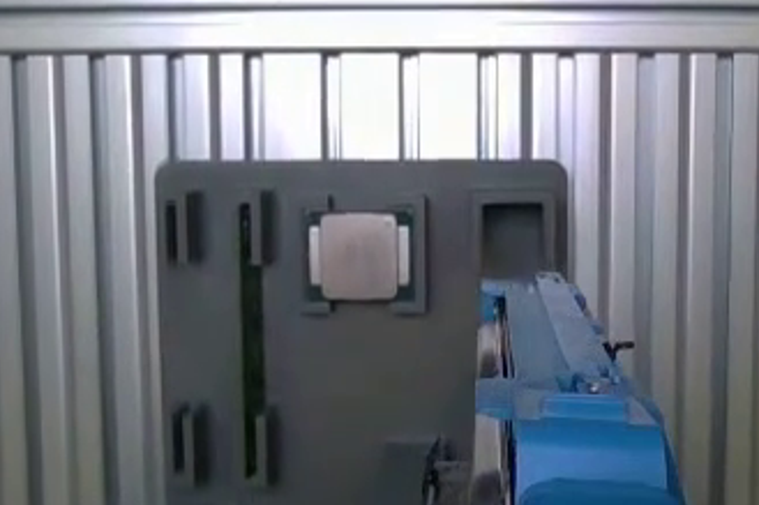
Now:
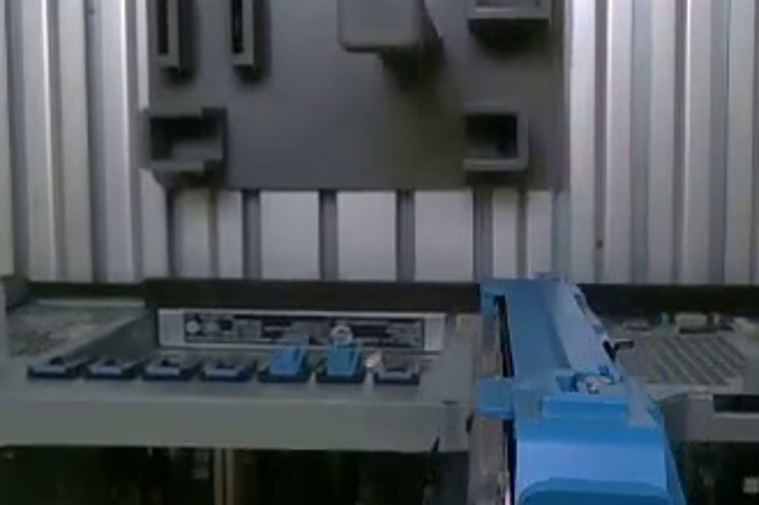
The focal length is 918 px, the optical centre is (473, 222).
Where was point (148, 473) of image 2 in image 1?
out of view
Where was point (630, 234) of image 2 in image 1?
out of view
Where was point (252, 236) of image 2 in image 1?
out of view
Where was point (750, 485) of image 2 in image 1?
out of view
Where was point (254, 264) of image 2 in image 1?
out of view
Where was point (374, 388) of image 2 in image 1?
out of view
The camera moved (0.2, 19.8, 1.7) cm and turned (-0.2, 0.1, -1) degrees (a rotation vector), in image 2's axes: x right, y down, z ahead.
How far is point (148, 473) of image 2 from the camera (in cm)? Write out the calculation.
Same point in image 1: out of view, so can't triangulate
Depth by eye ≈ 44.8 cm
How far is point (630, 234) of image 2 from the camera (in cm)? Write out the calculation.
Same point in image 1: out of view, so can't triangulate
Depth by eye ≈ 45.8 cm
